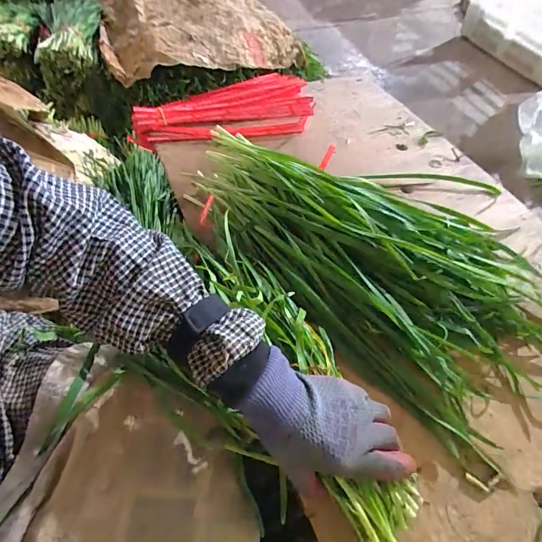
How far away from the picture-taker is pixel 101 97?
1.169 metres

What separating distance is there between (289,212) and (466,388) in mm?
293

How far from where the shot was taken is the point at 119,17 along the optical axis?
45.79 inches

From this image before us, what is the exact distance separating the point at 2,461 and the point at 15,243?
251 mm

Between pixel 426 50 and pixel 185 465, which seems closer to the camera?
pixel 185 465

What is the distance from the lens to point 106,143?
45.07 inches

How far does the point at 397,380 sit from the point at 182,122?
0.557 metres

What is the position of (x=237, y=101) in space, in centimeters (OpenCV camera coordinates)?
(-6.3, -32.1, 66.4)

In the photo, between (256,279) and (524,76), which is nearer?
(256,279)

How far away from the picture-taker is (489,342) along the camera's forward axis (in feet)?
1.347

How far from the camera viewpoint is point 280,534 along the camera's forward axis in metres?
0.484

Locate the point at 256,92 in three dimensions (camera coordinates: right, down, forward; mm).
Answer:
(-27, -343, 671)

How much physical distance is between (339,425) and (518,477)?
0.691 feet

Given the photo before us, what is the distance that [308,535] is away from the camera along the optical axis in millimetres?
487

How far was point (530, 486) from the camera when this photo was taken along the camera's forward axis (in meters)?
0.346

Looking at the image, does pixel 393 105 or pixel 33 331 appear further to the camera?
pixel 393 105

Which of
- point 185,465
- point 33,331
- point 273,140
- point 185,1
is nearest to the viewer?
point 185,465

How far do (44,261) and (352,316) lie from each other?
31.9cm

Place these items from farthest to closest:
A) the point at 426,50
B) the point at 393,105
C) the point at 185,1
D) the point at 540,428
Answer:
the point at 426,50
the point at 185,1
the point at 393,105
the point at 540,428

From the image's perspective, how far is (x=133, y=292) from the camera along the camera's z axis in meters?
0.278

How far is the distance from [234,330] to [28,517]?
25.0 cm

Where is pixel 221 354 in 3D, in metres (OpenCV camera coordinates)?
(-0.039, 0.067, 0.279)

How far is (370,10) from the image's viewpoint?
1985mm
